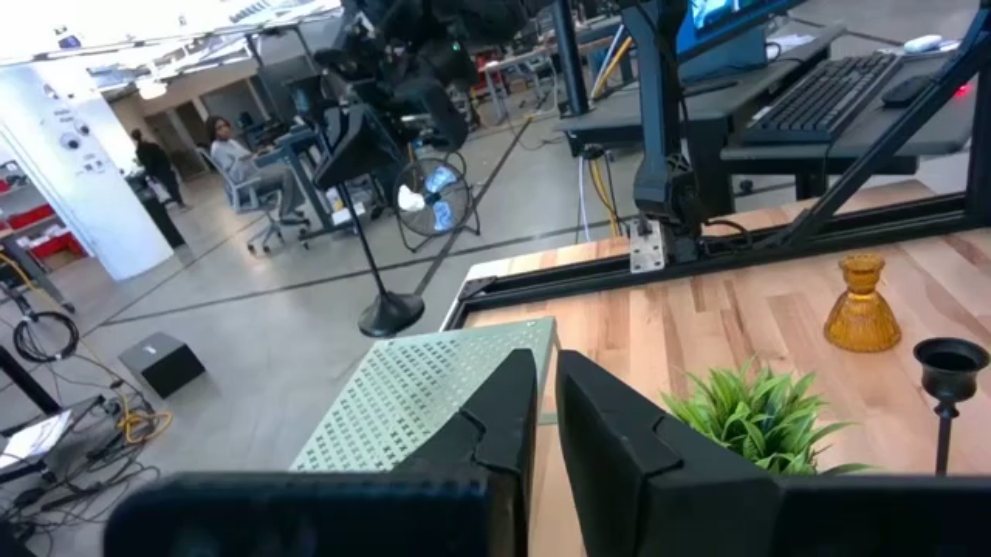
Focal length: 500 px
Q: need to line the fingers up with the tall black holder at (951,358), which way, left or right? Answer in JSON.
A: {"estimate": "right"}
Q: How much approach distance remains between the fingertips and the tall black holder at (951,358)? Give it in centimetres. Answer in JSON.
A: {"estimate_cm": 16.0}
